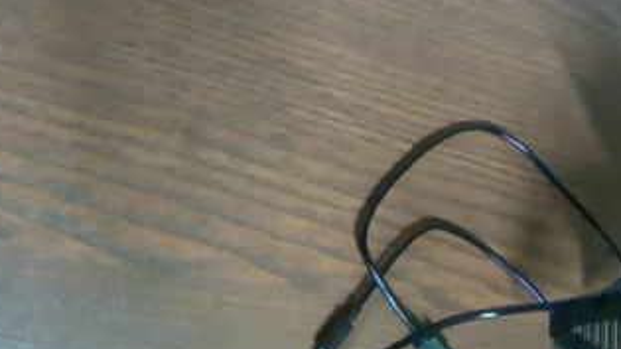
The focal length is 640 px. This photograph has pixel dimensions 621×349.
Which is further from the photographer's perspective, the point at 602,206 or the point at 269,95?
the point at 602,206

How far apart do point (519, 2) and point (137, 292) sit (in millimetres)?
292

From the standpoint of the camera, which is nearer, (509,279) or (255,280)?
(255,280)

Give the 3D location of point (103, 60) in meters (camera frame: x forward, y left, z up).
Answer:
(0.312, 0.102, 0.056)

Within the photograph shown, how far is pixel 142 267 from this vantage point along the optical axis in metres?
0.308

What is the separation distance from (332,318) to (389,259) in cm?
4.6

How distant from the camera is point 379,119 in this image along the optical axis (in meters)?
0.369

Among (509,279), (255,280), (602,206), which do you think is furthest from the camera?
(602,206)

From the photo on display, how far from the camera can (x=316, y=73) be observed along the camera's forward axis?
35.6cm

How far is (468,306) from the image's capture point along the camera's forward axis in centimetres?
37.9

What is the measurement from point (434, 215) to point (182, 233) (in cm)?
14.8

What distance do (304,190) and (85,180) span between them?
0.373ft

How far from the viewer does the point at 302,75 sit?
353 millimetres

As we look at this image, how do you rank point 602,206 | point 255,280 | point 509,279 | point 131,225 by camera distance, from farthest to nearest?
point 602,206
point 509,279
point 255,280
point 131,225

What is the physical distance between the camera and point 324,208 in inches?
13.76

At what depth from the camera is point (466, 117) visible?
393 millimetres

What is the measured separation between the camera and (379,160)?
1.202 ft

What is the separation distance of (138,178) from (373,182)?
0.130 meters

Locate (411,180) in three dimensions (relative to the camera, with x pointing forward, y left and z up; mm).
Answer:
(373, -56, -4)

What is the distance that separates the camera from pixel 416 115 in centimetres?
37.9

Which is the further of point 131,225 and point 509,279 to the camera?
point 509,279

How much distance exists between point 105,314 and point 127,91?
0.360ft

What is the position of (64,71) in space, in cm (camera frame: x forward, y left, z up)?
(30.4, 11.9, 4.9)
